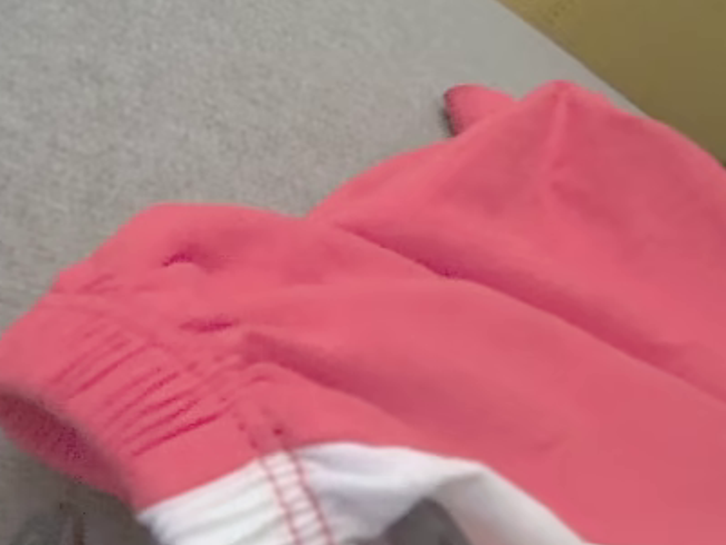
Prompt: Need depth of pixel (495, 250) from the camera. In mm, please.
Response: 213

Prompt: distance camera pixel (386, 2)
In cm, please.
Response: 34.8

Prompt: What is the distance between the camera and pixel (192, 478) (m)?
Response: 0.096

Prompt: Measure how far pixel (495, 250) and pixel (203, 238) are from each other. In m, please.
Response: 0.087

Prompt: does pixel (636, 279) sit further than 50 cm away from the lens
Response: No

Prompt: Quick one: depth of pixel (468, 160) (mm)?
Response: 229

